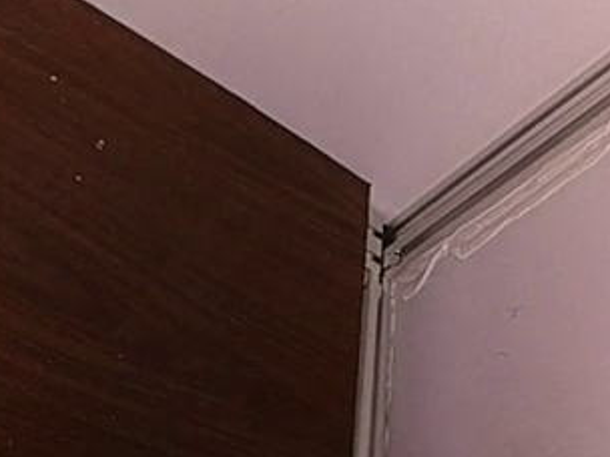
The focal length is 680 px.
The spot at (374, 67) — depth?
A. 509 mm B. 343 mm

A. 509 mm

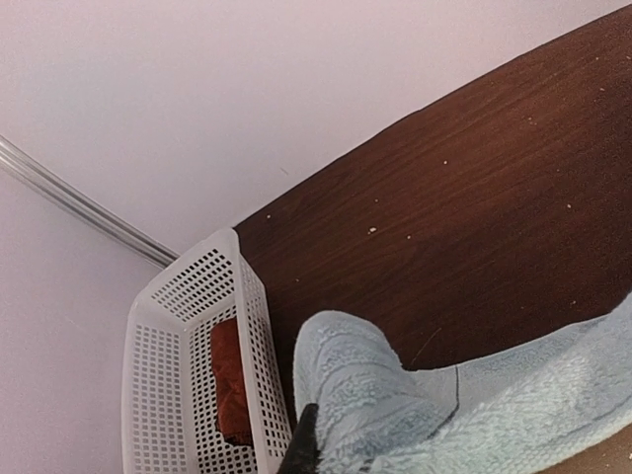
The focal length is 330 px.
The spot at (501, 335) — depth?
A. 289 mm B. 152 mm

A. 289 mm

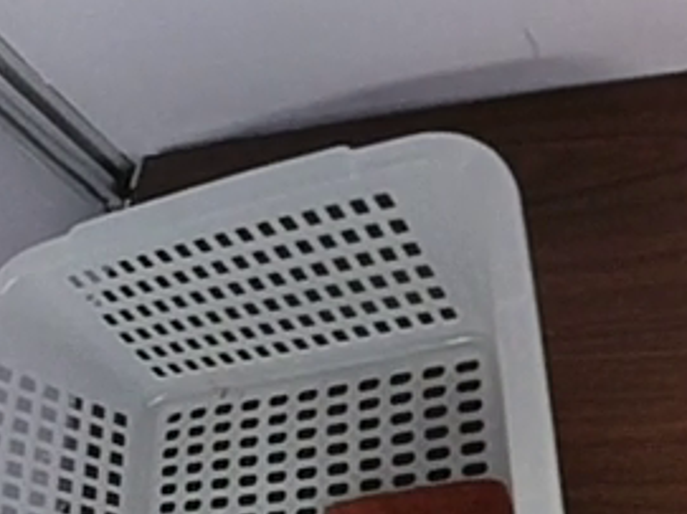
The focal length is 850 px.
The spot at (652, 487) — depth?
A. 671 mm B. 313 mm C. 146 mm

B. 313 mm

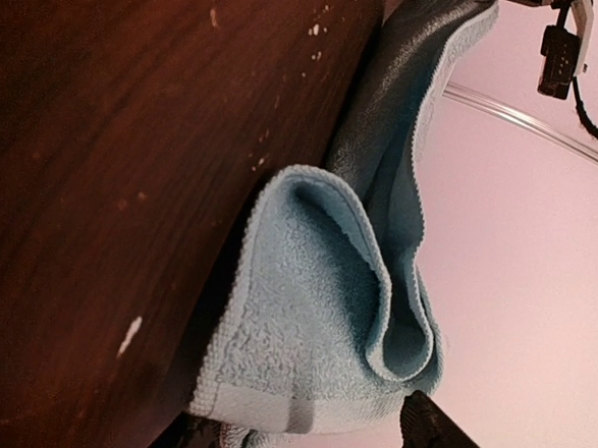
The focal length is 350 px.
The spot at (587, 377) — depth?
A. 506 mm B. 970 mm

A. 506 mm

